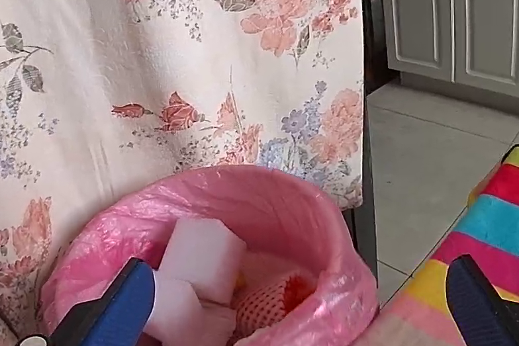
If you stood beside the camera facing the same way as the lens, which side is the white cotton wad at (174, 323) on, left or right?
Left.

With y pointing up, when moving the mouse from the white foam block at (204, 251) to the white cotton wad, is the vertical offset negative or positive?
Negative.

If you crop this photo a little at a time from the bottom edge, which of the white cotton wad or the white foam block at (204, 251) gets cut off first?
The white cotton wad.

Would turning the camera right reduce the error in centring the white cotton wad?
No.

